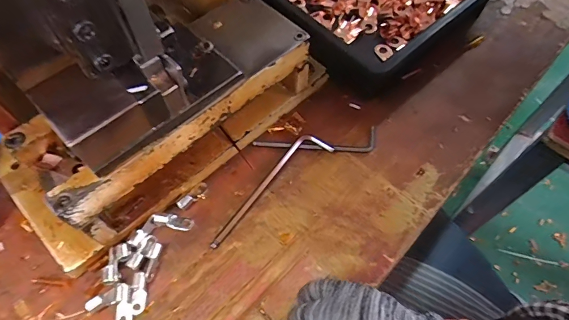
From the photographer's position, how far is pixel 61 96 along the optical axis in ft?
0.80

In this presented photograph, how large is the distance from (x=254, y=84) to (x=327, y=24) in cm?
19.1

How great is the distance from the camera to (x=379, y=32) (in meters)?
0.44

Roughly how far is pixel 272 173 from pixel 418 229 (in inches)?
5.60

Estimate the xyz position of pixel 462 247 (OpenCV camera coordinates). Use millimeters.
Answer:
(260, 127, 530)

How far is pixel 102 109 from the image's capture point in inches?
9.44

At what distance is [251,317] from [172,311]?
64mm

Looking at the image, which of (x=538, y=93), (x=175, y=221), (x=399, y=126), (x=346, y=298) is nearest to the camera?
(x=346, y=298)

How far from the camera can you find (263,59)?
1.043 feet

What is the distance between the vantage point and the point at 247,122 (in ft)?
1.20

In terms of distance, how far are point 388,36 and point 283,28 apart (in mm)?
165

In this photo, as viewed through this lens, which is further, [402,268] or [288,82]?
[402,268]

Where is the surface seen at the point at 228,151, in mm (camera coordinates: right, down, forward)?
(-52, -8, 355)

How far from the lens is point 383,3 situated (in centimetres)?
46.4

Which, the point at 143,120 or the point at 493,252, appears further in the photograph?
the point at 493,252

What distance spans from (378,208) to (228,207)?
0.450ft

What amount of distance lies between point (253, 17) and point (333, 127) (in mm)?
130

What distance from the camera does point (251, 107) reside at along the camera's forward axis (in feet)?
1.22

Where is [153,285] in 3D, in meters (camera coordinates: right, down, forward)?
(-0.107, 0.103, 0.307)

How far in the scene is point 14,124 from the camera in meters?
0.29

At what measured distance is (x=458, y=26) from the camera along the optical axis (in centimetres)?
39.9

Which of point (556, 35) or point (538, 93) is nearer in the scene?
point (556, 35)

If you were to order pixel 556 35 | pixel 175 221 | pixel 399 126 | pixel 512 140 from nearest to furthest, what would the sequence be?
1. pixel 175 221
2. pixel 399 126
3. pixel 556 35
4. pixel 512 140
